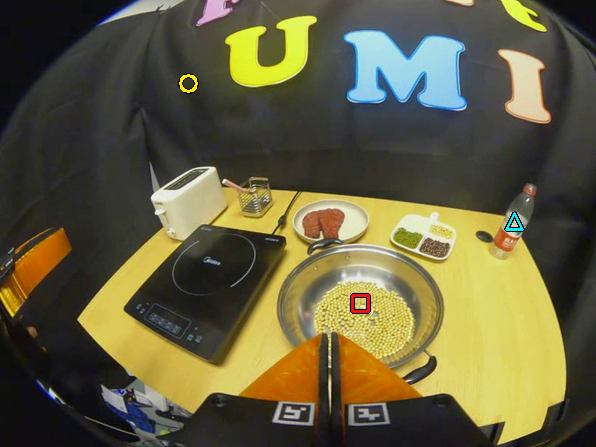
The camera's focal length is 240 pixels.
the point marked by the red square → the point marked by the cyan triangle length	42cm
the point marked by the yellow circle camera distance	69cm
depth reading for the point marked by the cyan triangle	37cm
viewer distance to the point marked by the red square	42cm
